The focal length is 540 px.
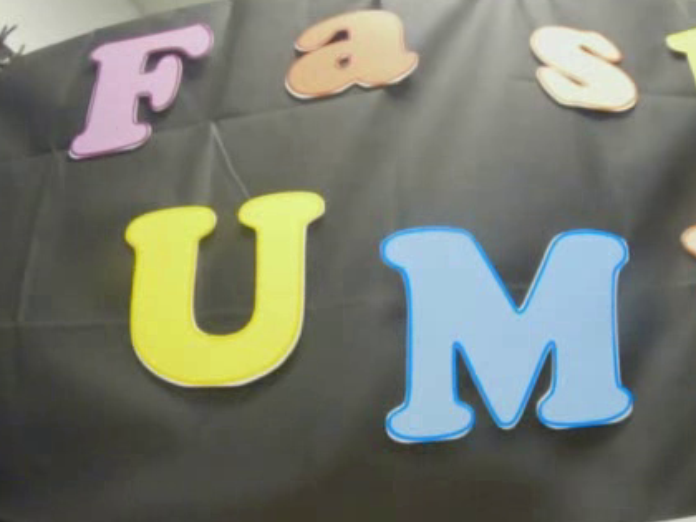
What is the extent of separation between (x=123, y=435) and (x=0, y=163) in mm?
799

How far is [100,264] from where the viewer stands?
0.901 meters

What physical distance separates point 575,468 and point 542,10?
1.074 metres

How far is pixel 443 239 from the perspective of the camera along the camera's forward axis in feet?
2.686

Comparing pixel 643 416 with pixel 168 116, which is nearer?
pixel 643 416

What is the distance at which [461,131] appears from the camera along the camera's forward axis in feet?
3.013

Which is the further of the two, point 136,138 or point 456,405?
point 136,138

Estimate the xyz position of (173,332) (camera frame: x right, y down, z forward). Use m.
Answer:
(-0.287, 0.124, 0.827)

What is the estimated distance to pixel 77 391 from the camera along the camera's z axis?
0.811m

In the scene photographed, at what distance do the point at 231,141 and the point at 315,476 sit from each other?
0.685m

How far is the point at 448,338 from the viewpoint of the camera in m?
0.762

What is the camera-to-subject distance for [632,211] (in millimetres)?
836

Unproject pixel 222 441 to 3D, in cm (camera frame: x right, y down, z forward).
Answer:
(-19.8, 30.9, 75.8)

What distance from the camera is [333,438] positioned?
2.430ft

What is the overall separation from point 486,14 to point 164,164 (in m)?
0.756

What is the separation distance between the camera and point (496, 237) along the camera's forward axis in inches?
32.93

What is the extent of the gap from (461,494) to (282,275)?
473 mm

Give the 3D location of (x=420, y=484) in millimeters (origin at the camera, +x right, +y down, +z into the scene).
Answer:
(103, 369, 705)

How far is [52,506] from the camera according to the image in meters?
0.748

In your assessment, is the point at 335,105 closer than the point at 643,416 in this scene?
No

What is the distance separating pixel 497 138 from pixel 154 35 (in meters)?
0.864
